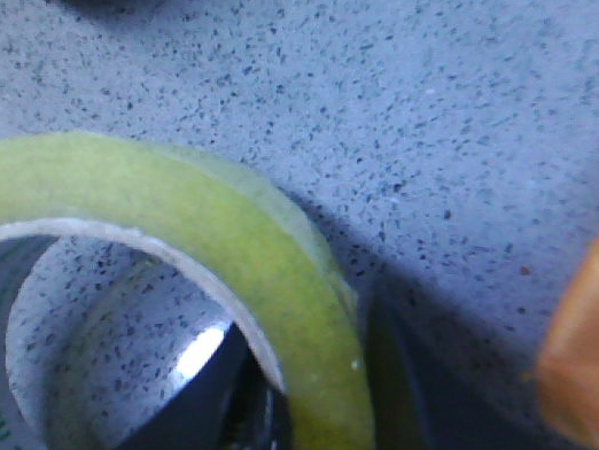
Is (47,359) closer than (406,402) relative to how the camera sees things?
No

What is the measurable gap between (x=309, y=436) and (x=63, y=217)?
5.2 cm

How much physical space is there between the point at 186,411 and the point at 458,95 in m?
0.15

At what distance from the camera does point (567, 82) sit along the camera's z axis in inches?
7.22

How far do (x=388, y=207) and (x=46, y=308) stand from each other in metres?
0.12

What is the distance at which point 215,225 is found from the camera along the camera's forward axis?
8.7 cm

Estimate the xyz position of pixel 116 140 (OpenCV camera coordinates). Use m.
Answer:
(-0.028, -0.013, 0.088)

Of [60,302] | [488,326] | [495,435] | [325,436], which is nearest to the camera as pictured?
[495,435]

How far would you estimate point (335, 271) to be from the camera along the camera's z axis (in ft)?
0.37

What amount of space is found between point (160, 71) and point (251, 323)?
0.14 m

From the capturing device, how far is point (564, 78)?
0.18 metres

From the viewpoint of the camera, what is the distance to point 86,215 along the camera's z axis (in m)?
0.08

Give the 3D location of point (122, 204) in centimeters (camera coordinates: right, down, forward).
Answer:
(-2.6, -0.3, 8.4)

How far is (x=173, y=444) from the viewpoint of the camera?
0.235 feet

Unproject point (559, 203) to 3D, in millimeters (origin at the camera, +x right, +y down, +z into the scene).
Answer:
(80, -7, 174)

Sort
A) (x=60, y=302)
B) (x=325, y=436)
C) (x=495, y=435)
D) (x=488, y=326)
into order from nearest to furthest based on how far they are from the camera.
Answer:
1. (x=495, y=435)
2. (x=325, y=436)
3. (x=488, y=326)
4. (x=60, y=302)

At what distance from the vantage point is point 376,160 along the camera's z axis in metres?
0.19

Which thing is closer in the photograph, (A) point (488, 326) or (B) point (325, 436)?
(B) point (325, 436)

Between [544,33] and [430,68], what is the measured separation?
40mm

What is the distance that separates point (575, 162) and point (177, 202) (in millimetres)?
140

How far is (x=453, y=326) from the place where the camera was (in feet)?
0.56

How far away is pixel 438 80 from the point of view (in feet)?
0.62
